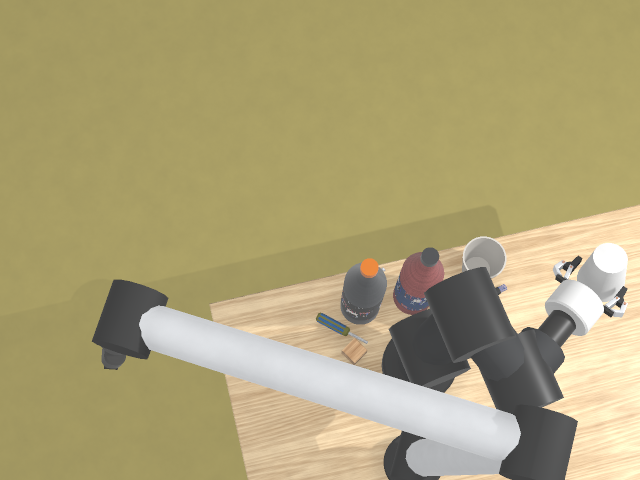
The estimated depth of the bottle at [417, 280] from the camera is 1.92m.
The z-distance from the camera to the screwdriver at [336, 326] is 2.10m.
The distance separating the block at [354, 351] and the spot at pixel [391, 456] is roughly 0.20m.
